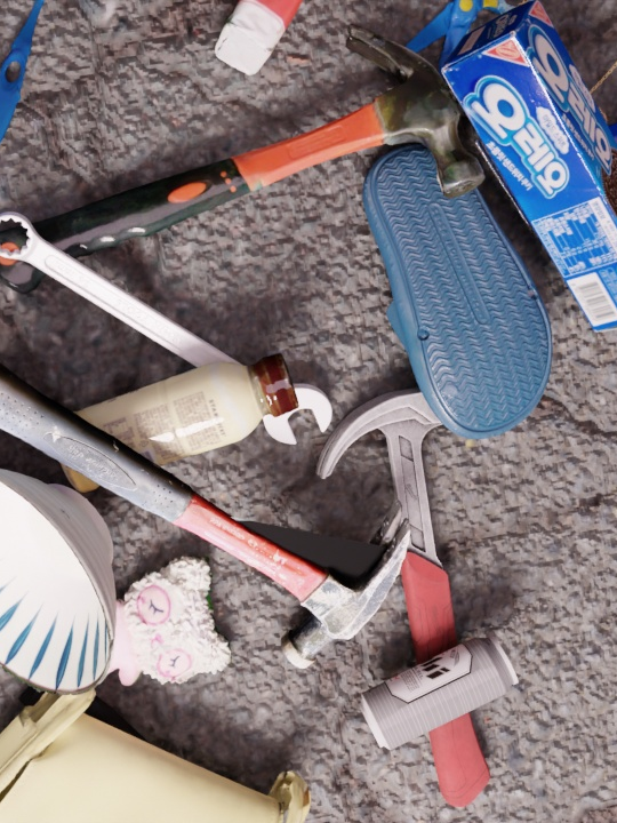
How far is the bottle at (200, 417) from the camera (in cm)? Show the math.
Edges: (87, 421), (282, 356)
Real size ≈ 13.9 cm
Size in pixels = √((282 - 87)² + (421 - 356)²) = 206 px
Focal length ≈ 1050 px
Depth = focal length · real size / size in pixels = 1050 · 13.9 / 206 = 70.8 cm
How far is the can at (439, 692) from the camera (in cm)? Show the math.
Edges: (368, 724), (509, 657)
Real size ≈ 11.1 cm
Size in pixels = √((509 - 368)² + (724 - 657)²) = 156 px
Depth = focal length · real size / size in pixels = 1050 · 11.1 / 156 = 74.7 cm
